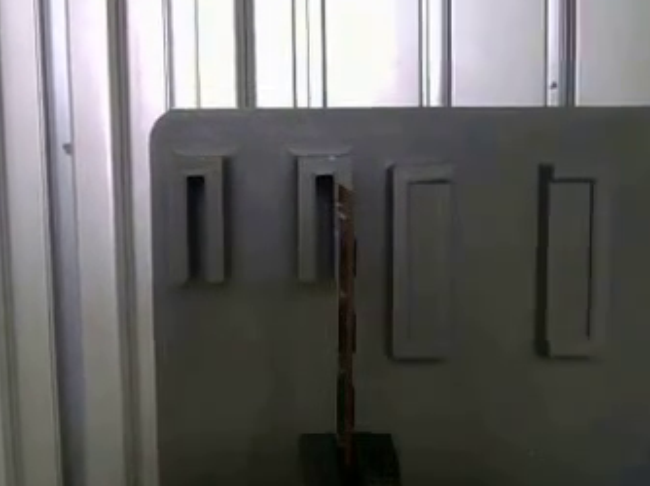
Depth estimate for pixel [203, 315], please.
23.6 centimeters
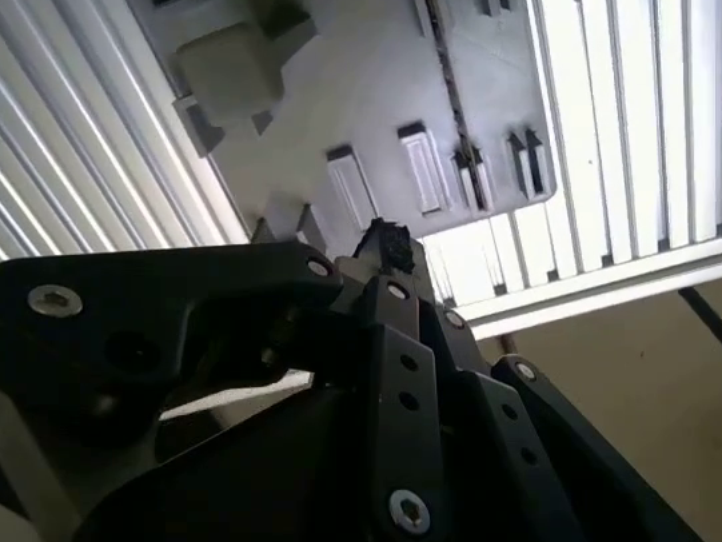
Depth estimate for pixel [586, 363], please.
131.2 centimeters
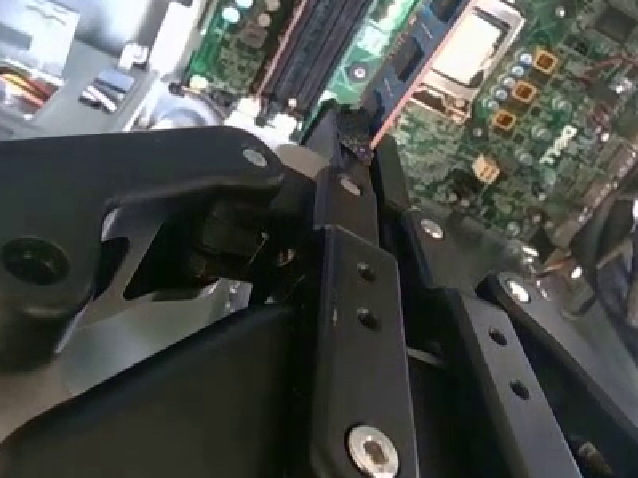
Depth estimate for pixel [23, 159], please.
8.2 centimeters
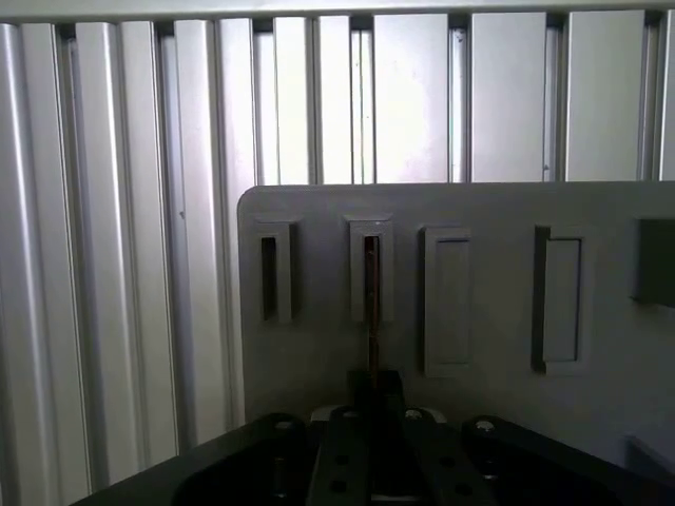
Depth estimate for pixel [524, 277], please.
16.5 centimeters
